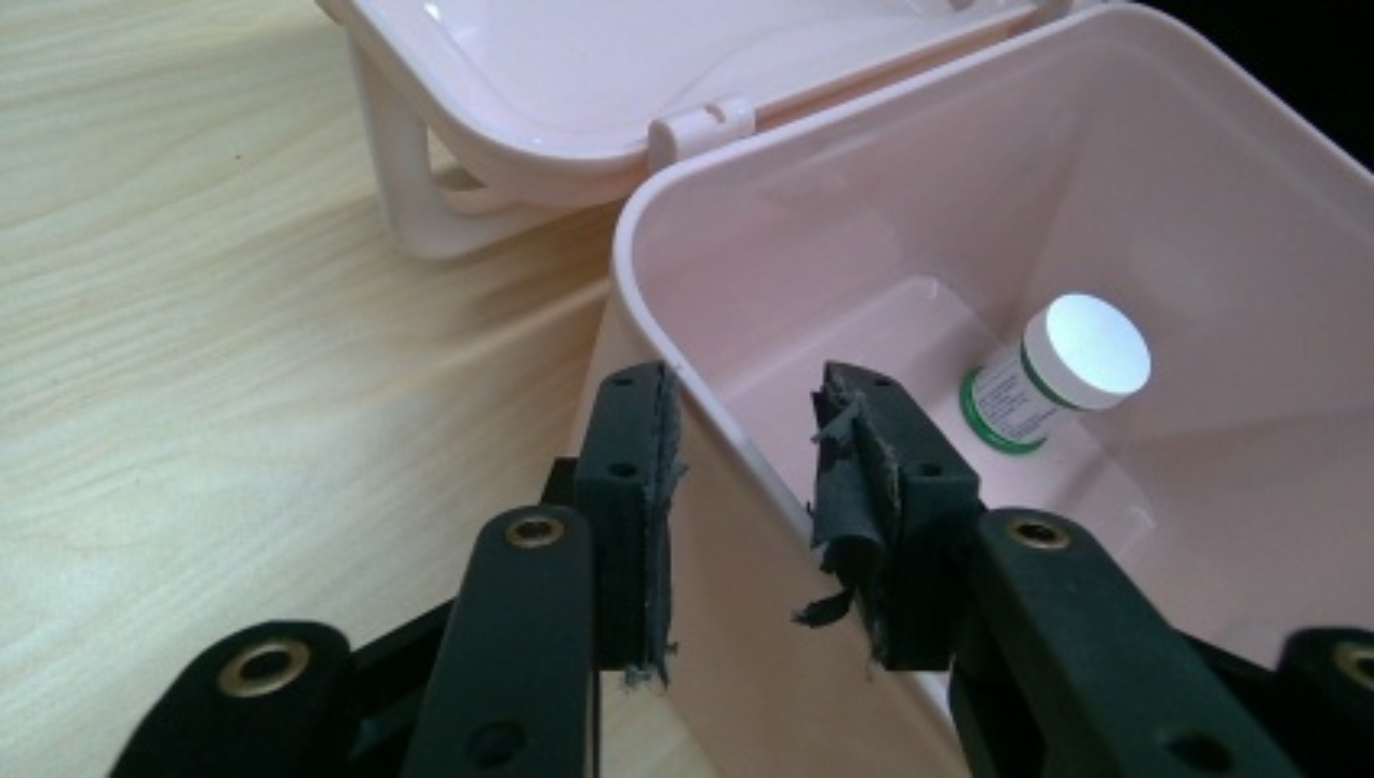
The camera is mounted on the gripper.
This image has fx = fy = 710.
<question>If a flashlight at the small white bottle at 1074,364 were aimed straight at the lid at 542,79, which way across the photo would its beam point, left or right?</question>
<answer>left</answer>
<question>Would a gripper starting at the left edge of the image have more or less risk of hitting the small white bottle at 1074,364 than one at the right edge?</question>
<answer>less</answer>
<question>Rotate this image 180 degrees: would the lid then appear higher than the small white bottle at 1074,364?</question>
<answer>no</answer>
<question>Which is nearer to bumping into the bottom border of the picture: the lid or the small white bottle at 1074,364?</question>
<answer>the small white bottle</answer>
